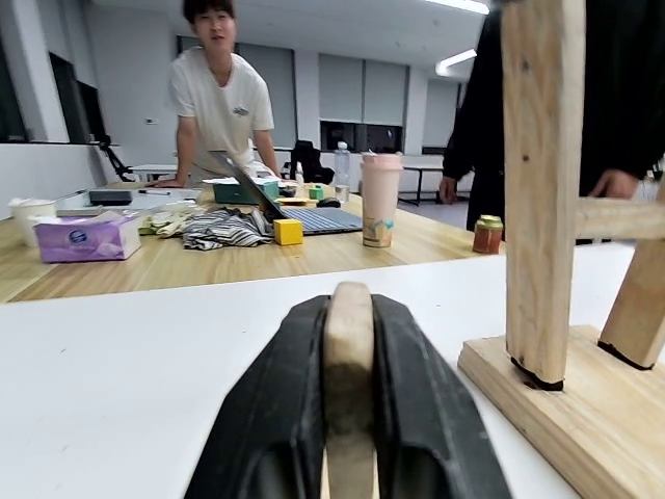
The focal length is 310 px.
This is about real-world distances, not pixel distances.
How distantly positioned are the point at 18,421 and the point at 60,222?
0.35 metres

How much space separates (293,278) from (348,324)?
0.30 metres

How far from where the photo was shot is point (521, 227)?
17.2cm

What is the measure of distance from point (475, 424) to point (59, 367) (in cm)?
27.9

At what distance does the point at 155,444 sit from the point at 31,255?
1.495ft

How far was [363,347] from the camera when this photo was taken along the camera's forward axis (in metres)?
0.07

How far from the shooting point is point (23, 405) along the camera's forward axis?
18.8cm

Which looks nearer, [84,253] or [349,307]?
[349,307]

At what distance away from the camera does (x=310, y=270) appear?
1.406ft

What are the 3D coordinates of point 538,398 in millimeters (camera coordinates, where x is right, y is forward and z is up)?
(116, 186, -74)

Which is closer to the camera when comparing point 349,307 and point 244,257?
point 349,307

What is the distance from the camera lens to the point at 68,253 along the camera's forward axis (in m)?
0.43

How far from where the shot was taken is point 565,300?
0.547ft

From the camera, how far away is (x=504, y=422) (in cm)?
19.7

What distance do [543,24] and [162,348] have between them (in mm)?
303

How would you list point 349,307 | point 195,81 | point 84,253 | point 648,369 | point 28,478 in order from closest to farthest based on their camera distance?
point 349,307 → point 28,478 → point 648,369 → point 84,253 → point 195,81

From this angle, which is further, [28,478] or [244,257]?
[244,257]

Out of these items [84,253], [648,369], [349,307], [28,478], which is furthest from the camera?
[84,253]

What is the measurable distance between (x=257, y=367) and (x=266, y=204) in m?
0.61

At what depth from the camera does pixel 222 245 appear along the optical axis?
521 millimetres

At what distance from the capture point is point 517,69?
0.498 feet

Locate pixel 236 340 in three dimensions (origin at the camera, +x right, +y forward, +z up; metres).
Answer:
(-0.087, 0.260, -0.056)

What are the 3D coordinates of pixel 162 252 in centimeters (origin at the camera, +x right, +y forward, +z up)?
(-27.1, 47.7, 3.1)
